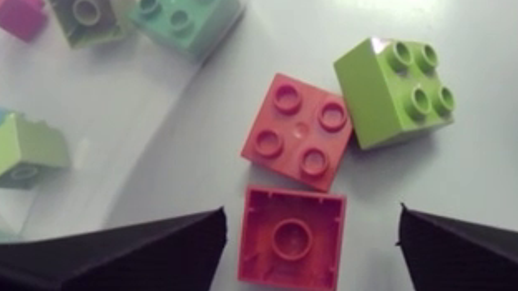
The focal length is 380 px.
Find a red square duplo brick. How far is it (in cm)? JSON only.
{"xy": [291, 240], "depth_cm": 11.9}
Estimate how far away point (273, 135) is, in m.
0.124
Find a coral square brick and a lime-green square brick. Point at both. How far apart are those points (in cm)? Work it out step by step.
Coral square brick: at (298, 132), depth ≈ 12.4 cm
Lime-green square brick: at (394, 92), depth ≈ 11.1 cm
Gap in the image plane ≈ 3.2 cm
Depth gap = 12.4 - 11.1 = 1.3 cm
Straight-line distance = √(gap in the image plane² + depth gap²) = √(3.2² + 1.3²) = 3.5 cm
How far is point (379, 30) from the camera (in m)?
0.151
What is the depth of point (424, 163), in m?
0.139
